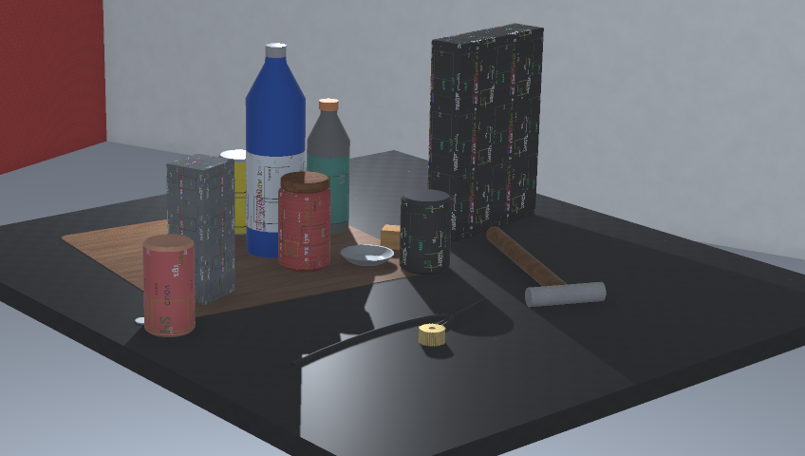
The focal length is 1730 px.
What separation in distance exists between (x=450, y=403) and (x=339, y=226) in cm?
69.6

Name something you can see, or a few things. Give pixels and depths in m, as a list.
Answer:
- bottle [271, 147]: 2.518 m
- can [425, 231]: 2.484 m

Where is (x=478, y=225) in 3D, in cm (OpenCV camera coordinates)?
(12.0, -0.4, 270.8)

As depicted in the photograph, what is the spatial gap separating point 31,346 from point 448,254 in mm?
2529

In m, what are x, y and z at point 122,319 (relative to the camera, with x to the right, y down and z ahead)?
(-0.371, 0.122, 2.300)

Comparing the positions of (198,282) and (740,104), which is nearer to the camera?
(198,282)

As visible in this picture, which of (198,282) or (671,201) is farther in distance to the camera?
(671,201)

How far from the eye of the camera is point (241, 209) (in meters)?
2.654

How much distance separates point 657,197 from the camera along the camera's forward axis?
19.363ft

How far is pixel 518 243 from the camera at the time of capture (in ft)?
8.750

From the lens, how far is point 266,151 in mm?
2521

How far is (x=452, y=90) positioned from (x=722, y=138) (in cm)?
327.9

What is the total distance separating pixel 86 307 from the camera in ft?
7.689

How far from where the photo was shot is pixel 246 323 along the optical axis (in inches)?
90.41

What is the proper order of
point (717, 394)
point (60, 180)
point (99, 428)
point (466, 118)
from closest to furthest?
1. point (466, 118)
2. point (99, 428)
3. point (717, 394)
4. point (60, 180)

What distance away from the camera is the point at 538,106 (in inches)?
108.95

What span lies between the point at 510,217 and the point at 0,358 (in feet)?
7.627

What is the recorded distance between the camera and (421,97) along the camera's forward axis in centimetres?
625.8
